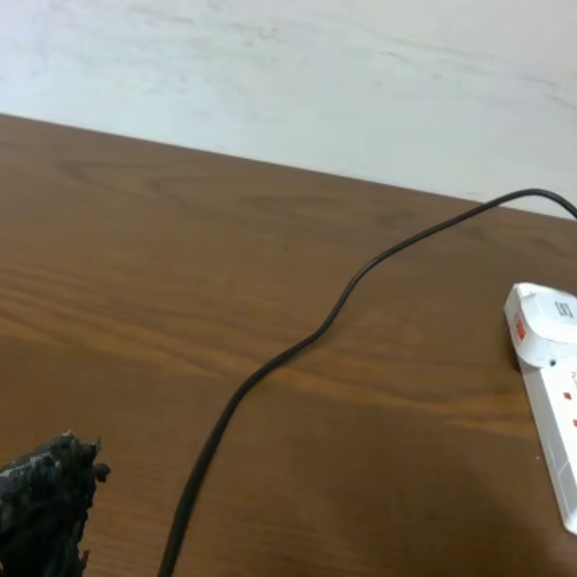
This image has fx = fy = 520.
What lateral offset do the fingertips have to make up to be aligned with the white adapter near (569, 342)? Roughly is fine. Right: 15 centimeters
What depth would a depth sensor at the camera report for the white adapter near (569, 342)? Roughly is fine. 33 centimeters
